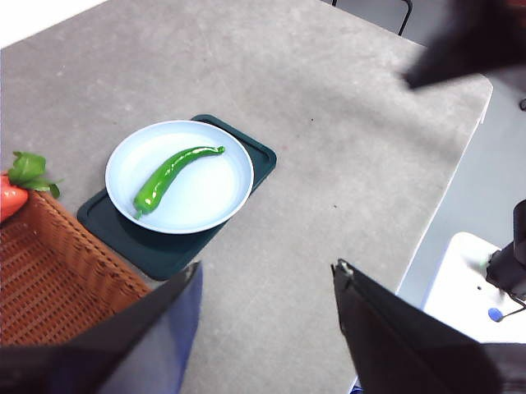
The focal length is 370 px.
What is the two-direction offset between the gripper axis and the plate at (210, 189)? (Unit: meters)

Left 0.084 m / down 0.106 m.

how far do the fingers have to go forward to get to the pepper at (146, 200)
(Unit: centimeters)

34.4 cm.

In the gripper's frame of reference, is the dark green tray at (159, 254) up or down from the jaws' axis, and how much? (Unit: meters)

Down 0.160 m.

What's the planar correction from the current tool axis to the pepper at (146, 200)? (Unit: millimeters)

Left 161 mm / down 104 mm.

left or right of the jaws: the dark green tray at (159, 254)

Left.

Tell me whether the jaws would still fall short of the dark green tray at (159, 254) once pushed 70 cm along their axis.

No.

